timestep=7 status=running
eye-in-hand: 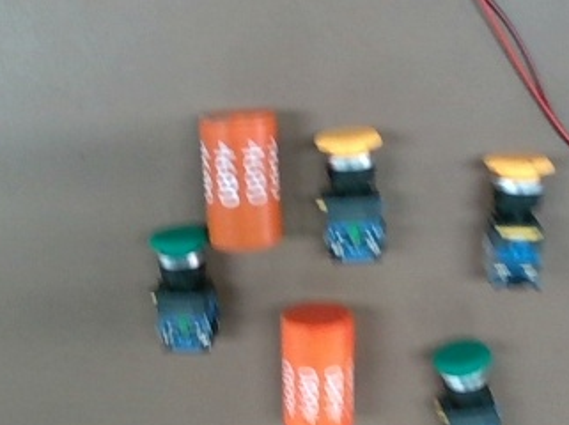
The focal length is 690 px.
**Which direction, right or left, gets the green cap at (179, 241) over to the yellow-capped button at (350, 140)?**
right

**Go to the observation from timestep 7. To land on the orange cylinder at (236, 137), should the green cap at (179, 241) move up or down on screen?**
up

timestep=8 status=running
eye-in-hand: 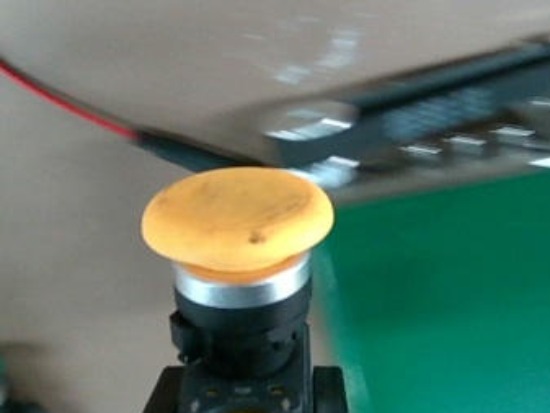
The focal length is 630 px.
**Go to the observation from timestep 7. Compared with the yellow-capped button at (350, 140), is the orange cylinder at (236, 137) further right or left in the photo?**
left

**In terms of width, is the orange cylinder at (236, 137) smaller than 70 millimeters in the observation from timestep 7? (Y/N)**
Y

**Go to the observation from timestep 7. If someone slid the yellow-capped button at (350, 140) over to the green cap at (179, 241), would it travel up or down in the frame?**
down

